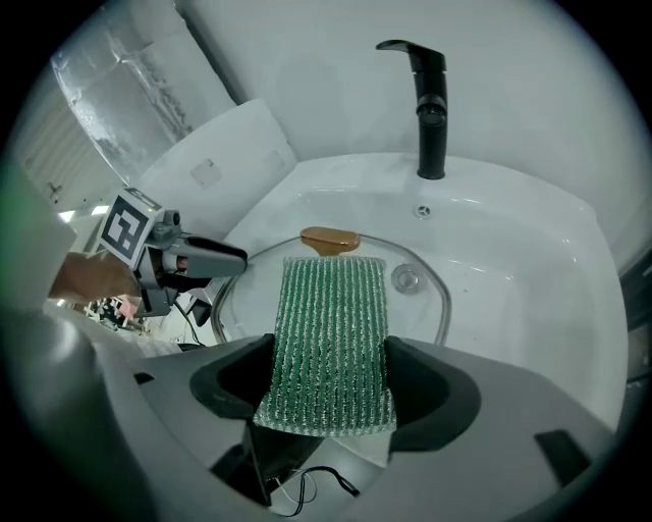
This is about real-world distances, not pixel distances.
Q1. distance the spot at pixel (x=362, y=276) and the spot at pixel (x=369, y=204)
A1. Roughly 20.7 centimetres

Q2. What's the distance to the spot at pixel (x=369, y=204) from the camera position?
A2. Roughly 26.6 centimetres

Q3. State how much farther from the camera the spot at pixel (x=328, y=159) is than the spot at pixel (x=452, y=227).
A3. Roughly 15.3 centimetres

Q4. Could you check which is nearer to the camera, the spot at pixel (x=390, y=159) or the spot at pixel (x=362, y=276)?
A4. The spot at pixel (x=362, y=276)

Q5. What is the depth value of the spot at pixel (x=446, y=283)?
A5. Roughly 21.8 centimetres

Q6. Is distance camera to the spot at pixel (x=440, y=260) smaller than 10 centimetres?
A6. No

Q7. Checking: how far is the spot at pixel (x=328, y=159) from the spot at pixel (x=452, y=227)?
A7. Roughly 31.9 centimetres

